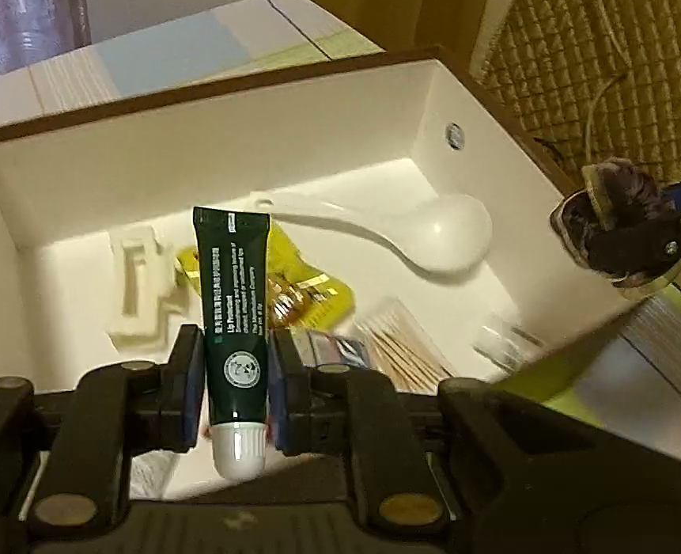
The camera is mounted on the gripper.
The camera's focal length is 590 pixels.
**Estimate the real-world distance between the point at (612, 326) and the point at (156, 115). Answer in m.**
0.303 m

**Work out how far the point at (160, 13) is from the camera's viewpoint. Answer in m.**
0.965 m

**What is the depth value of the point at (431, 171)? Answer in m.**
0.487 m

**Which is farther out, the point at (156, 115) or the point at (612, 326)?**
the point at (156, 115)

**If you measured from the camera, would the point at (221, 319) or the point at (627, 225) be closer?**
the point at (221, 319)

**How distant is the point at (431, 171) from the point at (70, 302)? Answer in m.**
0.304 m

**Tell me how far into the scene the point at (70, 302) sits, measured from the camera. Answer in m.**
0.374 m

